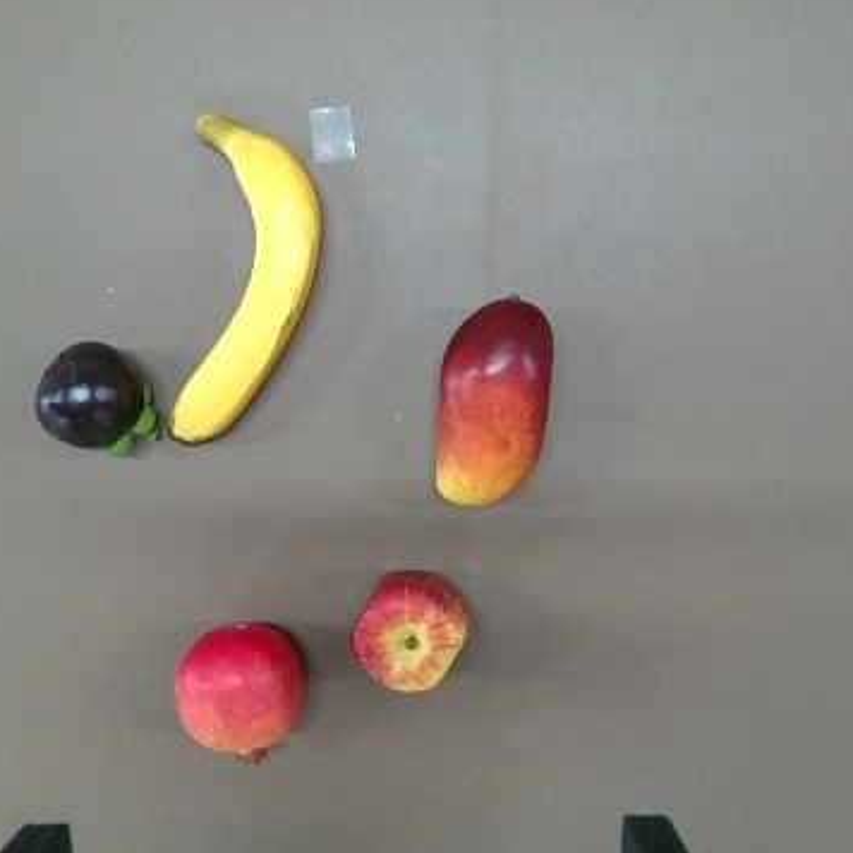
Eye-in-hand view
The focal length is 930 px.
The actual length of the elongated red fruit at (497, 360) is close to 0.11 m.
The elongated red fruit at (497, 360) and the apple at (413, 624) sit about 0.16 m from each other.
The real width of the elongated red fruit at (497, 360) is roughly 0.06 m.
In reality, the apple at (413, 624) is 0.06 m wide.
